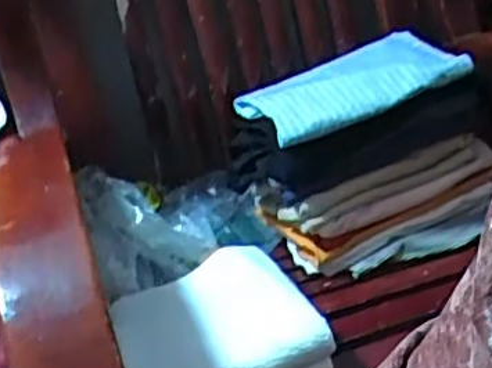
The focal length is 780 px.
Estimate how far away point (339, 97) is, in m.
0.895
